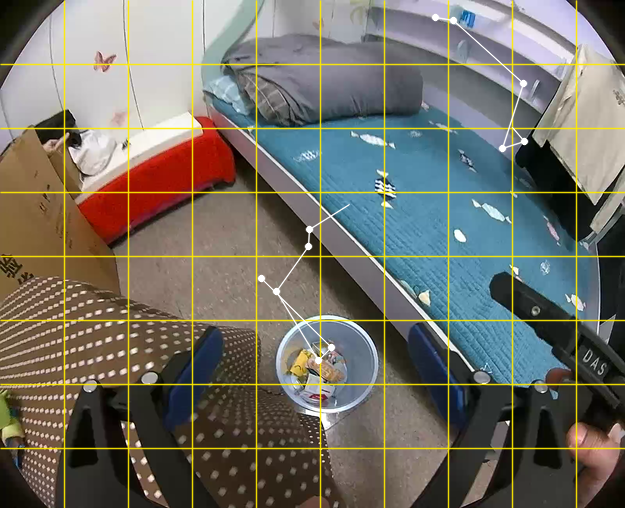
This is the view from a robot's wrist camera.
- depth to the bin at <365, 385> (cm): 53.2
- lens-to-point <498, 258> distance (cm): 52.9
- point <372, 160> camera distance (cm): 71.3
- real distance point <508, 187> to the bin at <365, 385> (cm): 98.9
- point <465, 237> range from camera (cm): 55.8
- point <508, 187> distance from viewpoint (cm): 76.1
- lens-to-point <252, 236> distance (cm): 103.9
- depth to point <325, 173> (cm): 64.9
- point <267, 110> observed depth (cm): 70.3
